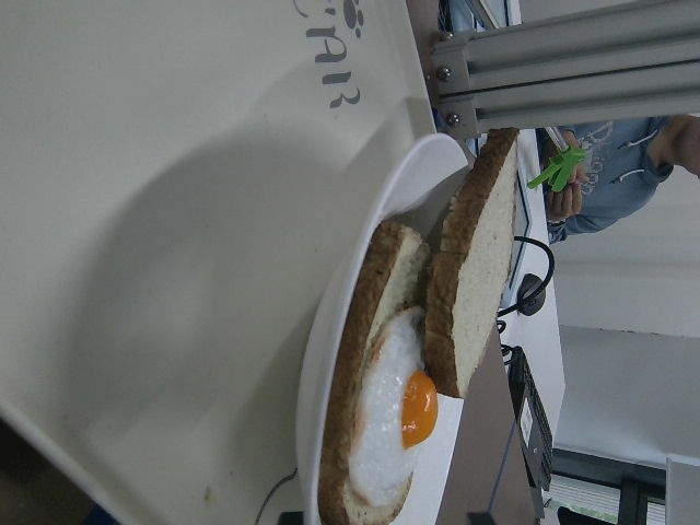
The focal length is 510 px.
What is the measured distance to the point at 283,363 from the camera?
0.722 ft

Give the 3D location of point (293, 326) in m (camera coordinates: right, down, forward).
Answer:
(-0.025, 0.027, 0.225)

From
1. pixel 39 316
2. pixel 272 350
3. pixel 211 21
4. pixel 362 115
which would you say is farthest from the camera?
pixel 362 115

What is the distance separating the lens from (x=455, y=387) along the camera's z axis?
0.21m

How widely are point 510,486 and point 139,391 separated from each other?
1.771 feet

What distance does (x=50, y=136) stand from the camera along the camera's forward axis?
0.438 feet

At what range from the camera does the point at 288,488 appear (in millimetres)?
226

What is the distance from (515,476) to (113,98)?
1.994 feet

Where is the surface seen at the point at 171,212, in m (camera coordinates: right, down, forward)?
(-0.059, -0.017, 0.167)

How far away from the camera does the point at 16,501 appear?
131mm

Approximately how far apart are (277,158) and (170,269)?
0.07m

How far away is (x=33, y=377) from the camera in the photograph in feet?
0.43

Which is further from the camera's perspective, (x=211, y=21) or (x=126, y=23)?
(x=211, y=21)

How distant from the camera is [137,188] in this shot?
0.513 ft

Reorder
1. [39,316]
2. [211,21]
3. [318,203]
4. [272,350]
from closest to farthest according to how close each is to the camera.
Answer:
[39,316] < [211,21] < [272,350] < [318,203]

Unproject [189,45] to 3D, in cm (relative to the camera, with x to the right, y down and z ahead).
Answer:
(-5.4, -7.4, 17.1)

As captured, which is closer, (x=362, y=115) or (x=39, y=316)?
(x=39, y=316)

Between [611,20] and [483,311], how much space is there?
0.19m

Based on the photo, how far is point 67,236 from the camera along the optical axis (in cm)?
13.8

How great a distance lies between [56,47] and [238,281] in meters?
0.10

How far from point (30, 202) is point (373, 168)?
182mm

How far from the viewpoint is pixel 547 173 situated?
1034mm
